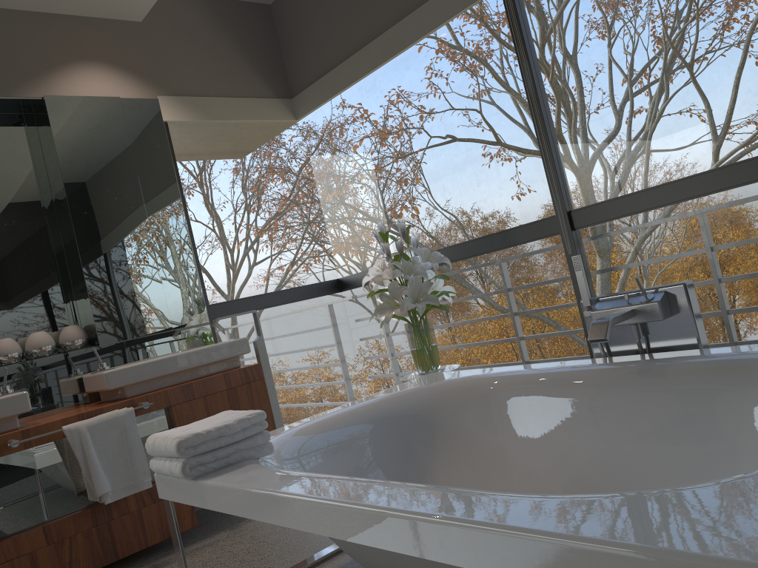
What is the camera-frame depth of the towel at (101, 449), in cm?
278.7
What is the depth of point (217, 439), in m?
2.04
